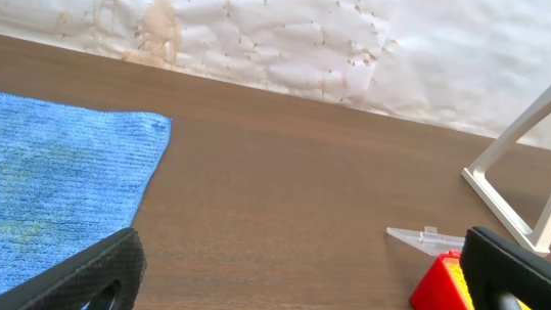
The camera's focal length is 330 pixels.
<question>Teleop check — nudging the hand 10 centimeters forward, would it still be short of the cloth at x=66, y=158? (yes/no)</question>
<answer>Yes.</answer>
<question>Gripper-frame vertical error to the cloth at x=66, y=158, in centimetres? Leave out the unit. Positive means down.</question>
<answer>+10.2</answer>
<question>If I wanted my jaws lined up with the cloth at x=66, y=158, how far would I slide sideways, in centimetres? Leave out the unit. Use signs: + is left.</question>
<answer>+24.4</answer>
